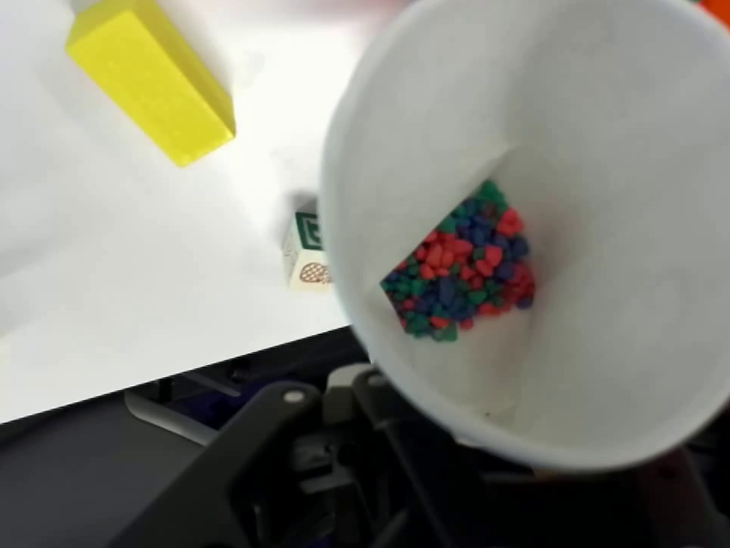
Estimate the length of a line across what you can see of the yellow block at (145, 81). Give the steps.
Physical size: about 3.7 cm
Edge pixels: (119, 107), (187, 41)
Size in pixels = sqrt((187 - 119)^2 + (107 - 41)^2) = 95 px
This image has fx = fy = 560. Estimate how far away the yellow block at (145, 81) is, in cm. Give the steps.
Depth = focal length * physical size / size in pixels = 560 * 3.7 / 95 = 21.8 cm
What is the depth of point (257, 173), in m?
0.278
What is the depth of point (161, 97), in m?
0.210
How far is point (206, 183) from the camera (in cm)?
27.6
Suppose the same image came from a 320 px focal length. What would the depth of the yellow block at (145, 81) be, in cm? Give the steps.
Depth = focal length * physical size / size in pixels = 320 * 3.7 / 95 = 12.5 cm
